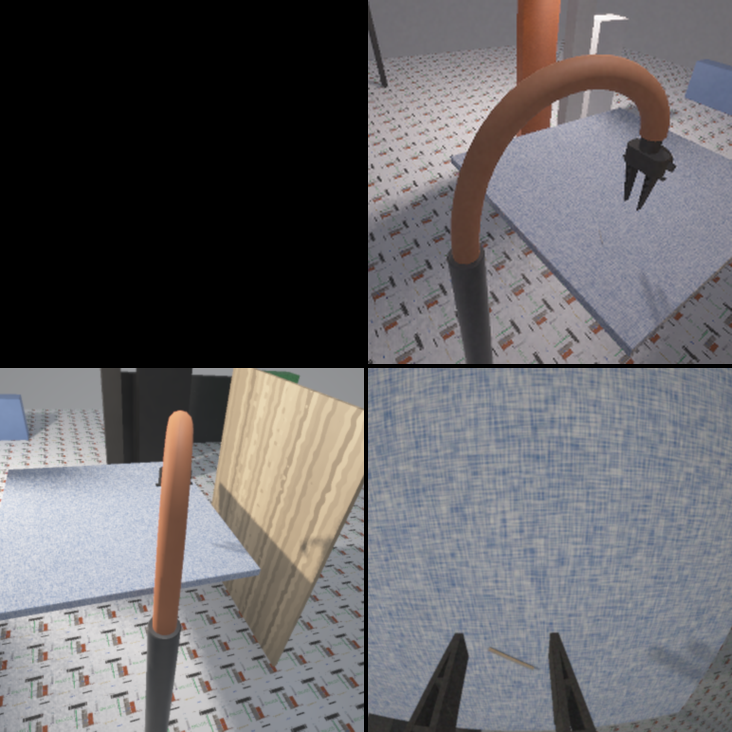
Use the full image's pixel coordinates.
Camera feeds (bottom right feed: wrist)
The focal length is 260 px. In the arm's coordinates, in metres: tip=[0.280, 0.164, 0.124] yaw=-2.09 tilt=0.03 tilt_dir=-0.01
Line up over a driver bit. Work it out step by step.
Driver bit: pixel (510, 658)
Going straight down, the gripper lands at: (514, 568)
Error right in the image ≈ -0.007 m
Error up in the image ≈ -0.096 m
Image right, in the arm's axes = (cos(yaw), sin(yaw)) = (cos(-2.09), sin(-2.09)) = (-0.496, -0.868)
Image up, in the arm's axes = (-sin(yaw), cos(yaw)) = (0.868, -0.496)
Move = error right × image right + error up × image up = -0.007 × (-0.496, -0.868) + (-0.096) × (0.868, -0.496) = (-0.080, 0.054) m
Goal = tip + move = (0.280, 0.164) + (-0.080, 0.054) = (0.200, 0.218) m
Length of the move = √((-0.080)² + 0.054²) = 0.097 m
Lined up to begin with (within 0.02 m)? 0.097 ≥ 0.02, so no
